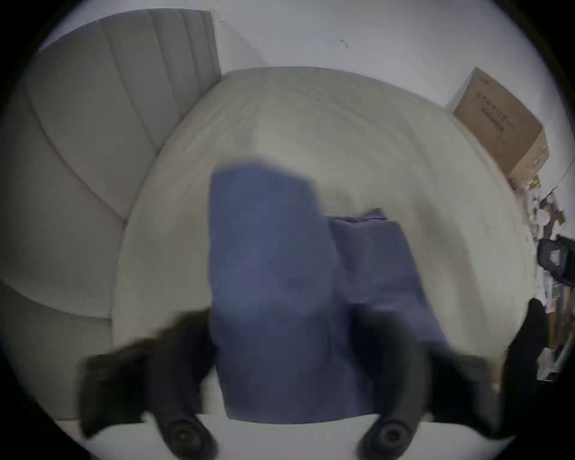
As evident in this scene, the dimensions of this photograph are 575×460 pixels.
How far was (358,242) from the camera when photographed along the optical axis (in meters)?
0.180

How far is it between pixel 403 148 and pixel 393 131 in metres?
0.062

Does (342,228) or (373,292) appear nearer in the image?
(373,292)

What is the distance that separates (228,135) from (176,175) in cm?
11.5

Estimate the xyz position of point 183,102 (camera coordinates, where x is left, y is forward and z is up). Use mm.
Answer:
(262, 294, 322)

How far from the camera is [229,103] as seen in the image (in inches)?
12.88

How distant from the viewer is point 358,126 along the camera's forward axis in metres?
0.285

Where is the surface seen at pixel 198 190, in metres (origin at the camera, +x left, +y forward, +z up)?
(0.123, 0.210, 0.056)

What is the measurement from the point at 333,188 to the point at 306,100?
28.0cm

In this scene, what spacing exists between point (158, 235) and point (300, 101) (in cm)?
39.2

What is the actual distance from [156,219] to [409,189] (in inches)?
14.91

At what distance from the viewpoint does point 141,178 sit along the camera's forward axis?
0.711 feet

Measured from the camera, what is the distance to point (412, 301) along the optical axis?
149 millimetres

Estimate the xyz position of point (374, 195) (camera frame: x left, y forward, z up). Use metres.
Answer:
(-0.118, 0.210, 0.048)

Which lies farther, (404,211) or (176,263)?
(404,211)

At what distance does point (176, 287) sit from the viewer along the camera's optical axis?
158 millimetres

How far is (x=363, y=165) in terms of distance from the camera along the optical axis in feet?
0.767

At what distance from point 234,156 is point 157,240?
0.165 m

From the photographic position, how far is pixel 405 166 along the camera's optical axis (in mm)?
241

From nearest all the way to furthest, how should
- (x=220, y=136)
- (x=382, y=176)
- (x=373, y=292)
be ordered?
(x=373, y=292) < (x=382, y=176) < (x=220, y=136)

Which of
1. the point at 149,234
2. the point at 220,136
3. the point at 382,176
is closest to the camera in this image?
the point at 149,234

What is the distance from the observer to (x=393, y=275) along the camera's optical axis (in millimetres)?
162

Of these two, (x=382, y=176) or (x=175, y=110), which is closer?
(x=382, y=176)
